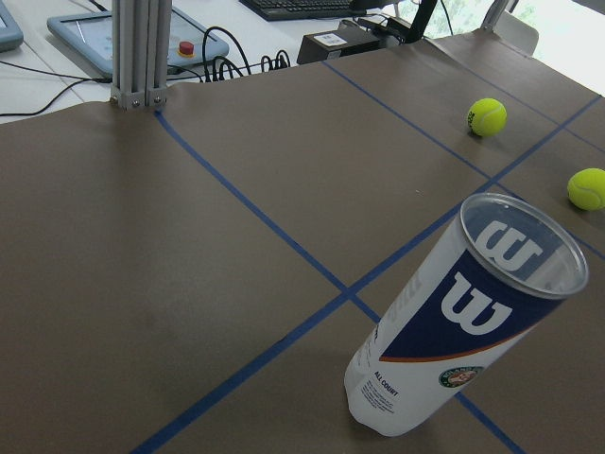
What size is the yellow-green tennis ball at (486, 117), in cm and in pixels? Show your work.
Actual span ≈ 6.6 cm
Opposite edges: (486, 98), (486, 135)
Apparent span = 135 - 98 = 37 px
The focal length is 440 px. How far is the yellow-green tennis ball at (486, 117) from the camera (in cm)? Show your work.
Depth = focal length · actual span / apparent span = 440 · 6.6 / 37 = 78.5 cm
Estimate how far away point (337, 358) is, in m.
0.404
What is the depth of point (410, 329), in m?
0.282
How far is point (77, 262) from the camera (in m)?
0.398
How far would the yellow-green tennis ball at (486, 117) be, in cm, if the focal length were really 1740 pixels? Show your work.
Depth = focal length · actual span / apparent span = 1740 · 6.6 / 37 = 310.4 cm
